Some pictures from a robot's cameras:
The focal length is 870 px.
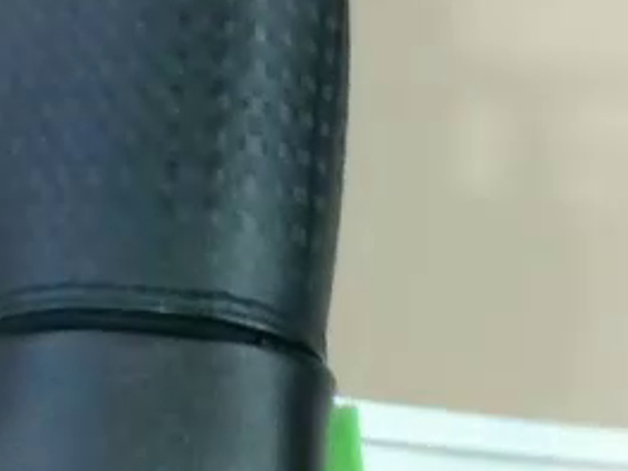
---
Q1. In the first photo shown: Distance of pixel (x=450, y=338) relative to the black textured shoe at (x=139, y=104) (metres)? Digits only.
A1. 0.326

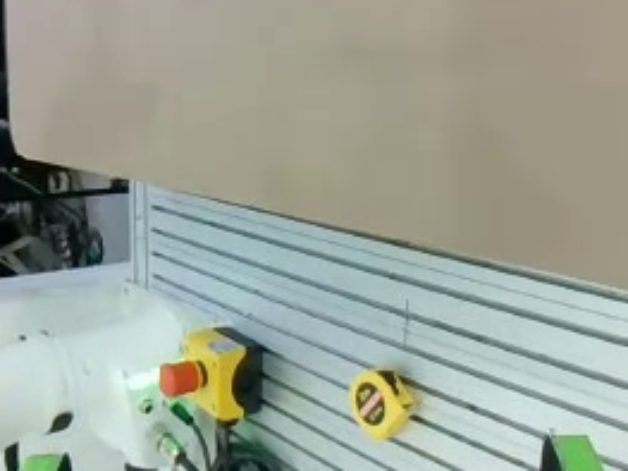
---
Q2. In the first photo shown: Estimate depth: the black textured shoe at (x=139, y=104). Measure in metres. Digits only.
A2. 0.113

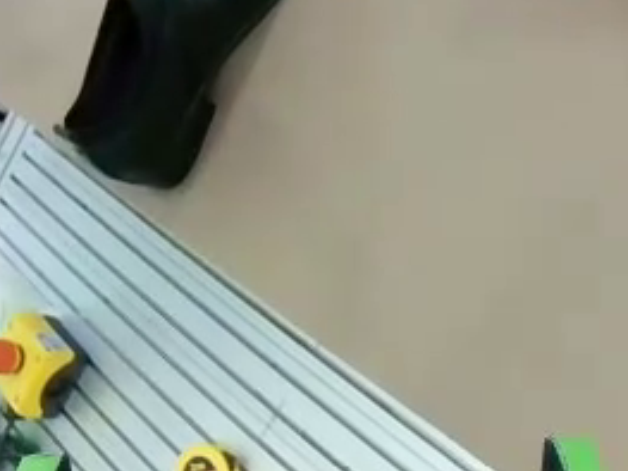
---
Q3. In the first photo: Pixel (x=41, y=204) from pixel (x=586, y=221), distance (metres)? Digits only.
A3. 0.339

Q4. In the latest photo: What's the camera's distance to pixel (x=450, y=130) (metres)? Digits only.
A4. 0.522

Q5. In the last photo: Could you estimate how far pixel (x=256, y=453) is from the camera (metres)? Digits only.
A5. 0.717

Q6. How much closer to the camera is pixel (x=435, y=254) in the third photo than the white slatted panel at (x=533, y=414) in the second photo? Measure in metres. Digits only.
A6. 0.132

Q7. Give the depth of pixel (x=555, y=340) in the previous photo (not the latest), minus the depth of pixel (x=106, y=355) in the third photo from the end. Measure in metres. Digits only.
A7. 0.511

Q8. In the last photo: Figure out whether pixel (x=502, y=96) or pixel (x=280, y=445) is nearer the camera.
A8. pixel (x=502, y=96)

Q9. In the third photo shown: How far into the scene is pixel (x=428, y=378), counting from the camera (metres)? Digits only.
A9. 0.500

